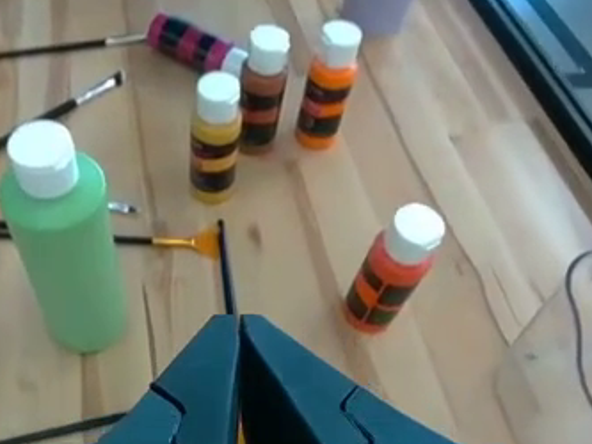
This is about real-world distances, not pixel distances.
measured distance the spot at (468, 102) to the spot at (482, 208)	4.7 in
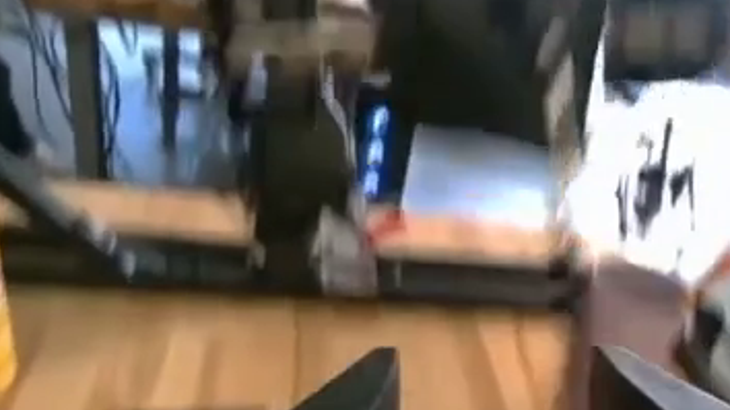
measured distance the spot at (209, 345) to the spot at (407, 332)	6.6 in
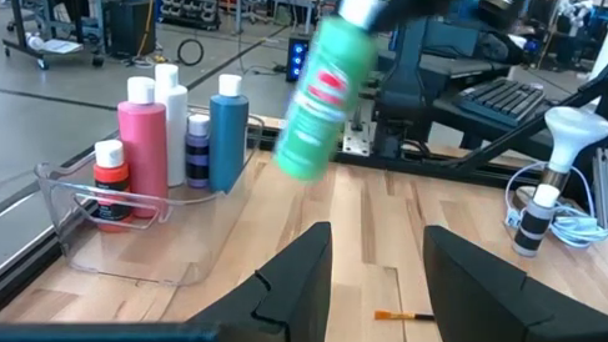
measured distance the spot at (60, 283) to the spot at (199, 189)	8.5 in
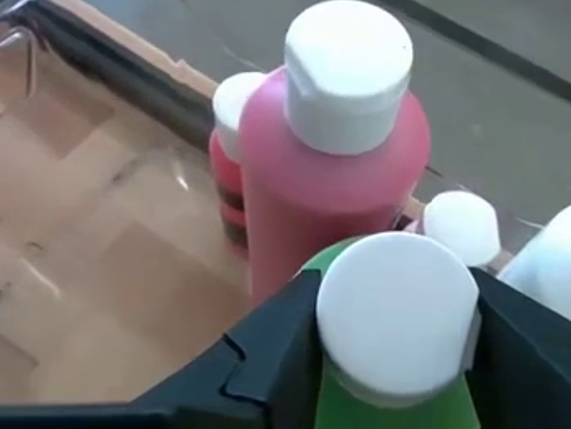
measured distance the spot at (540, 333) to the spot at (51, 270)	9.4 in
